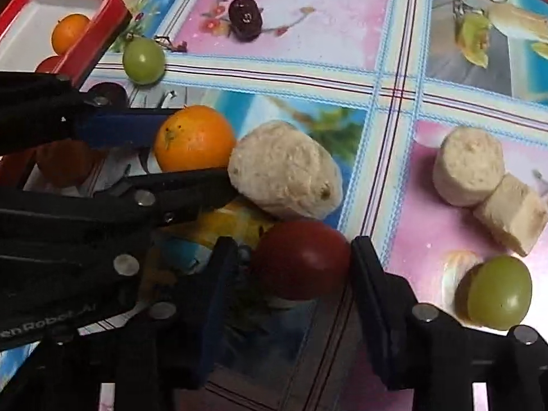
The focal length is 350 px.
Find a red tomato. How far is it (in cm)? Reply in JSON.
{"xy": [299, 260], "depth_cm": 10.4}
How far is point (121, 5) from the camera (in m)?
0.21
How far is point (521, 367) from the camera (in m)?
0.05
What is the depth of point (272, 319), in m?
0.12
